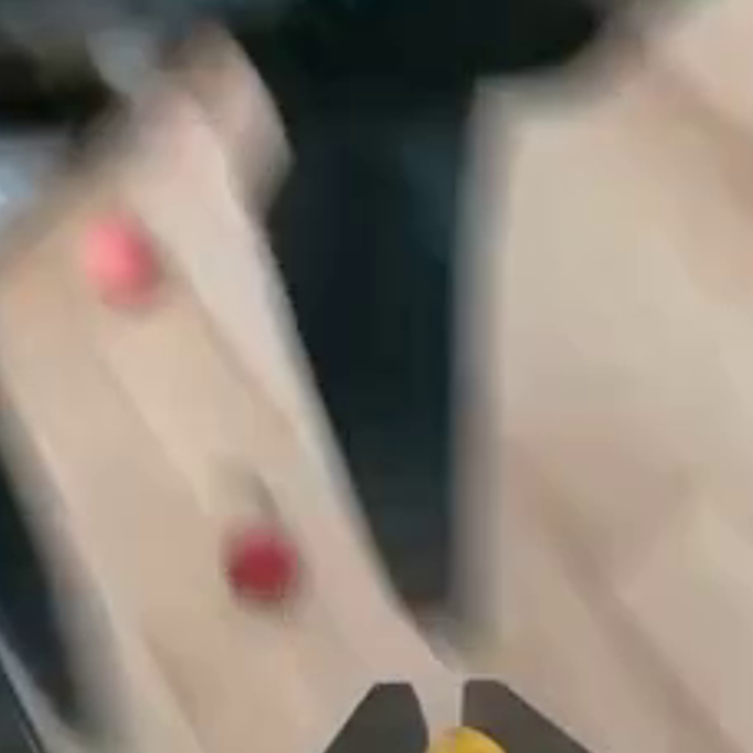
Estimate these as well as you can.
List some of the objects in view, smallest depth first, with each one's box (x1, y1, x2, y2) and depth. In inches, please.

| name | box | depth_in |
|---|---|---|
| red ball | [225, 525, 301, 604] | 15.0 |
| red ball | [83, 215, 162, 307] | 17.9 |

